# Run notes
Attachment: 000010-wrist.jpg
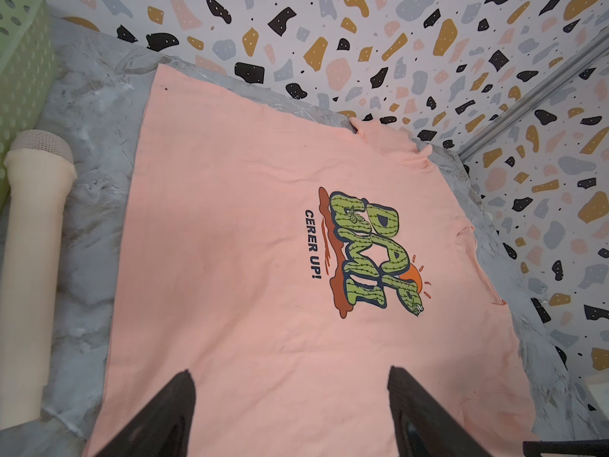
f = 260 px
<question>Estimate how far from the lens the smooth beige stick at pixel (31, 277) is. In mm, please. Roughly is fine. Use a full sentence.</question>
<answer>Looking through the camera, the smooth beige stick at pixel (31, 277) is about 190mm away.</answer>
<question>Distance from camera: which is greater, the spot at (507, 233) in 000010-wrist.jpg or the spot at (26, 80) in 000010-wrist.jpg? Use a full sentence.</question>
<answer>Of the spot at (507, 233) in 000010-wrist.jpg and the spot at (26, 80) in 000010-wrist.jpg, the camera is farther from the spot at (507, 233) in 000010-wrist.jpg.</answer>
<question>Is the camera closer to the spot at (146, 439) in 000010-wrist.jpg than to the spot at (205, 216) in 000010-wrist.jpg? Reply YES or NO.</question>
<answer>YES</answer>
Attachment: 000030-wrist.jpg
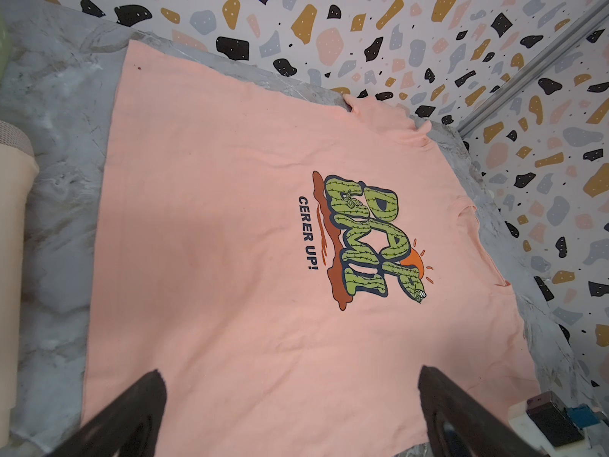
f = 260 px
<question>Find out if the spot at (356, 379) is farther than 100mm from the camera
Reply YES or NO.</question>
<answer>YES</answer>
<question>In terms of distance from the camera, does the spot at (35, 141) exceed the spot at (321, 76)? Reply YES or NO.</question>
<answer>NO</answer>
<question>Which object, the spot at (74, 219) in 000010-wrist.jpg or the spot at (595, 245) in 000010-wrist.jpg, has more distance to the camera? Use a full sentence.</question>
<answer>Between the spot at (74, 219) in 000010-wrist.jpg and the spot at (595, 245) in 000010-wrist.jpg, the more distant from the lens is the spot at (595, 245) in 000010-wrist.jpg.</answer>
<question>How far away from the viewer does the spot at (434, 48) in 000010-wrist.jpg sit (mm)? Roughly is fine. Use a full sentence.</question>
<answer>Along the camera's viewing axis, the spot at (434, 48) in 000010-wrist.jpg is 530mm out.</answer>
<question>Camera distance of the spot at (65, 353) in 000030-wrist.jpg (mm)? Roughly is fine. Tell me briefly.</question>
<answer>The depth of the spot at (65, 353) in 000030-wrist.jpg is 192mm.</answer>
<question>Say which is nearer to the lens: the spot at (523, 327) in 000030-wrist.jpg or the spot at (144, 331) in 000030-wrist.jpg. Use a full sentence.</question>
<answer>Of the spot at (523, 327) in 000030-wrist.jpg and the spot at (144, 331) in 000030-wrist.jpg, the camera is closer to the spot at (144, 331) in 000030-wrist.jpg.</answer>
